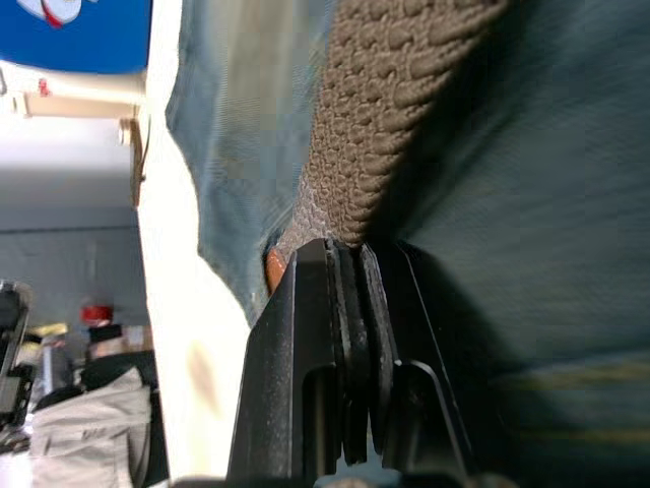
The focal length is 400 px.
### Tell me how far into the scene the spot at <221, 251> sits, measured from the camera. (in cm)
Somewhere near 22.6 centimeters.

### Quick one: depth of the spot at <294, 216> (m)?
Around 0.121 meters.

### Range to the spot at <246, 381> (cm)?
It's roughly 6.1 centimeters from the lens.

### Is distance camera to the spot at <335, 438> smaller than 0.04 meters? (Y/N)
N

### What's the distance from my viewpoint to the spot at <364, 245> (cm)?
8.0 centimeters or so.

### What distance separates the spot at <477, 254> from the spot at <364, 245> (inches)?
It comes to 0.9 inches.

